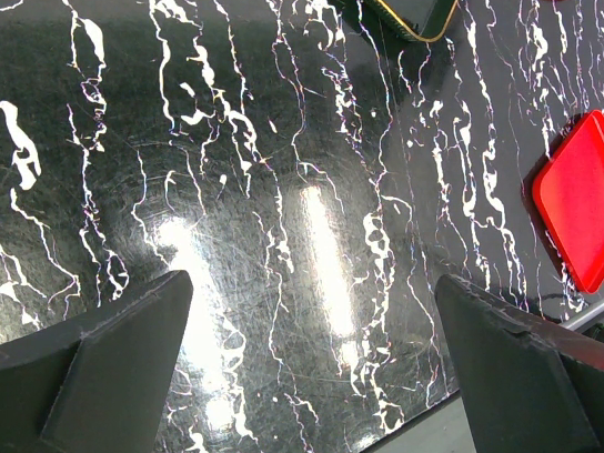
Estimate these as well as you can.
> What depth does the camera see the flat red lid at [586, 199] at? I need it in cm. Number only.
55.9
> Estimate the camera's range to point [378, 261]. I need it in cm. Number only.
39.1
> Who's farther from the camera here, point [418, 34] or point [12, 103]?
point [418, 34]
> what depth is point [485, 41] at
I need it in cm. Number only.
46.6
> What's the depth of point [519, 419] in this frame? I need it in cm. Number only.
8.8
> How far into the scene is point [385, 362], counting from the camera? I need it in cm. Number only.
39.4
> How far apart, point to point, are point [378, 261] and the flat red lid at [586, 199]? I need it in cm. Number only.
36.0
> Are the camera and point [319, 117] separated by more than 90cm? True or false?
false
